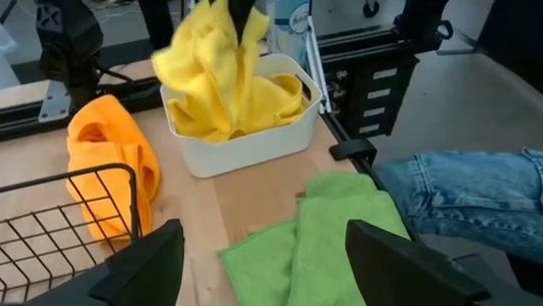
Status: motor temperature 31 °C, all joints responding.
Along the gripper's axis, how far is the white bin at (245, 157) ahead of the jaws? No need to be exact. -> 32 cm
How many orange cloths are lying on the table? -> There is one orange cloth on the table.
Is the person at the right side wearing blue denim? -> Yes, blue denim.
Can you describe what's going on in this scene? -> A yellow cloth is held up over a white bin on a light wooden table, with an orange cloth and green cloth lying nearby. A black wire basket sits at the left, and someone's denim-clad leg is visible at the right. Black gripper fingers show at the bottom edge.
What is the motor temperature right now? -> The motor temperature is 31 °C.
